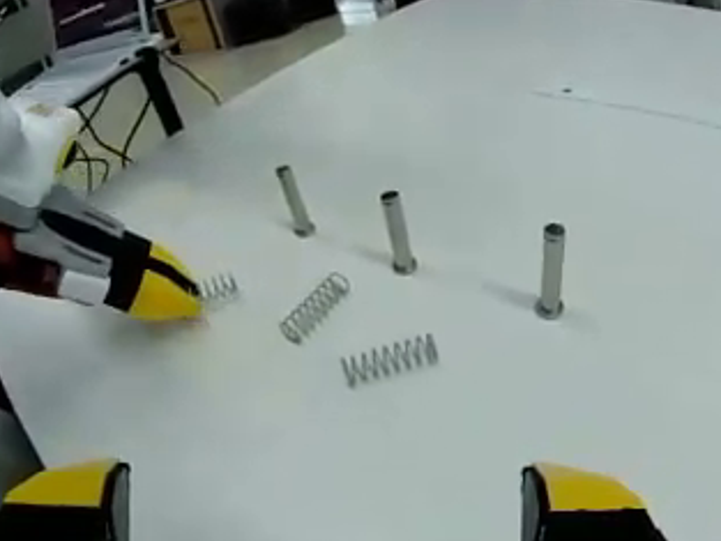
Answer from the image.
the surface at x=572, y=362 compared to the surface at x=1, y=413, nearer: surface at x=572, y=362
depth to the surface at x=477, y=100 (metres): 0.514
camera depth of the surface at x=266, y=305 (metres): 0.329
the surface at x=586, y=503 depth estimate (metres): 0.074
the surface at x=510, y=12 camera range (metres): 0.818
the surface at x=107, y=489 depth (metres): 0.074
